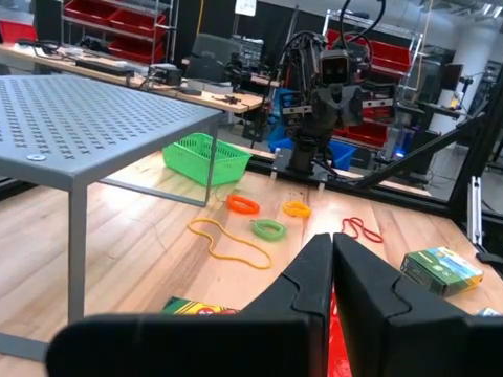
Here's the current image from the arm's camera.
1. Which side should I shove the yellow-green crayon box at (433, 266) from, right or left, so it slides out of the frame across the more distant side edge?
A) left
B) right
B)
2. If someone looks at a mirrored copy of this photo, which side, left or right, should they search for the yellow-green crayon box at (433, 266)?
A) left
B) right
A)
